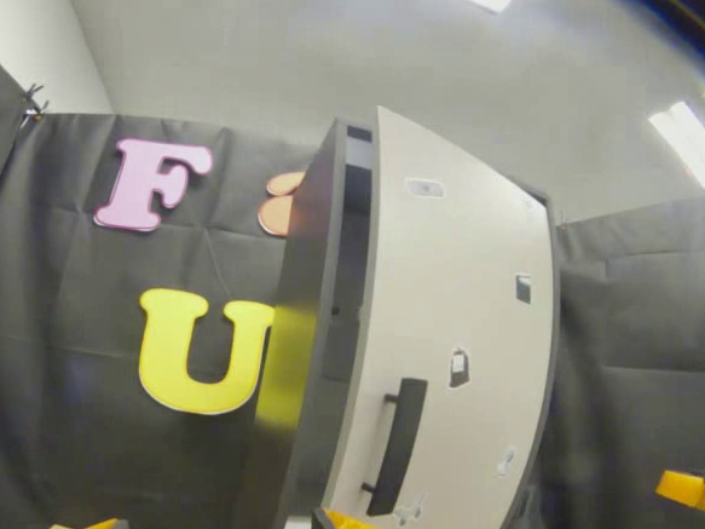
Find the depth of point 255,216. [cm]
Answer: 113 centimeters
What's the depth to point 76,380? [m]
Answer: 0.71 meters
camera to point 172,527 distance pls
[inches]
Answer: 26 inches
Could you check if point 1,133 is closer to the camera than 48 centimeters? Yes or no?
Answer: no
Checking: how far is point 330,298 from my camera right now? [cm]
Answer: 44 centimeters
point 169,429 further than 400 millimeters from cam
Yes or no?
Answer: yes
